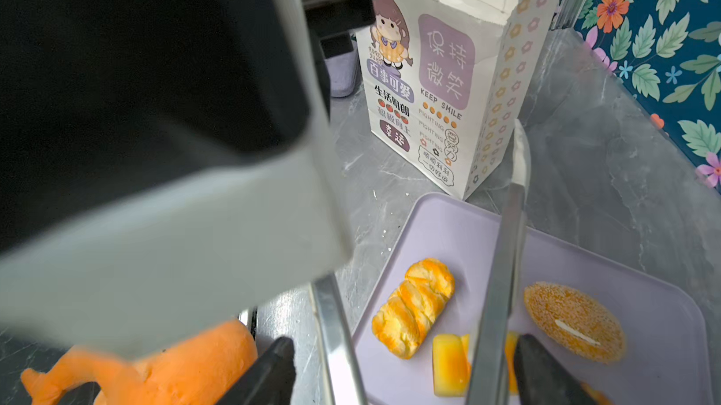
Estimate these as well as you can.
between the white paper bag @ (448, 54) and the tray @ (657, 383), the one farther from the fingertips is the tray.
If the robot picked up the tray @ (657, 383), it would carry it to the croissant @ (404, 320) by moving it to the left in the frame.
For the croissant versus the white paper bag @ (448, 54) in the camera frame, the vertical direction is down.
